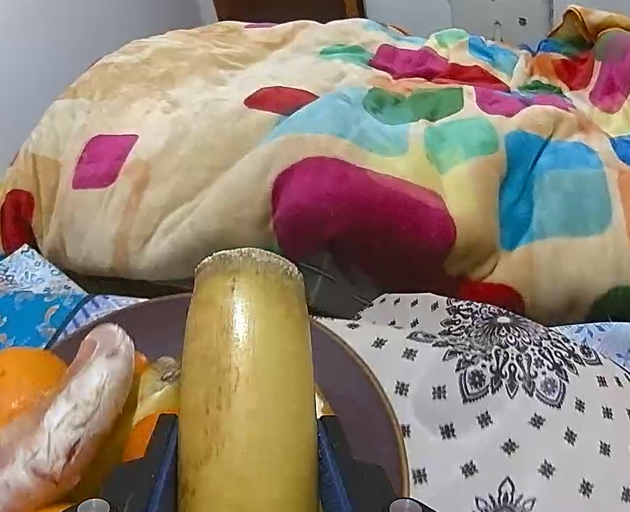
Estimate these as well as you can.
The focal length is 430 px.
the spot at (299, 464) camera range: 9.3 centimeters
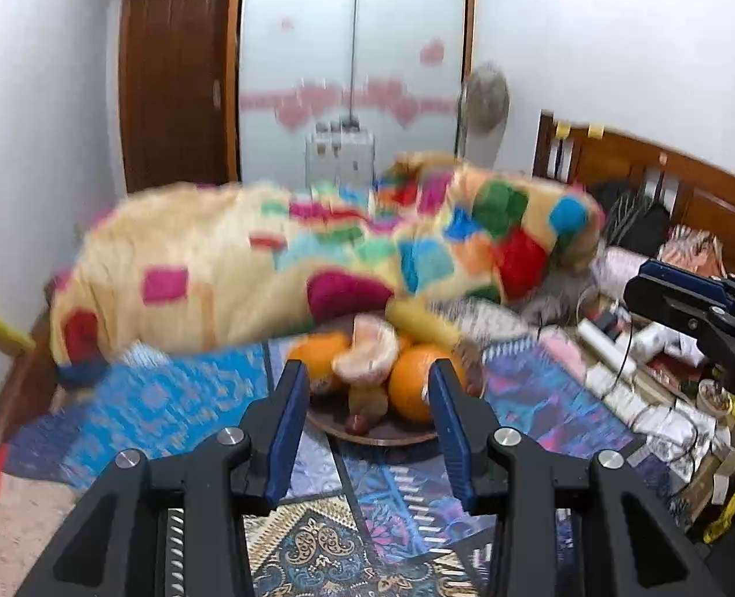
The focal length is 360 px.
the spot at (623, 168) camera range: 113.1 centimeters
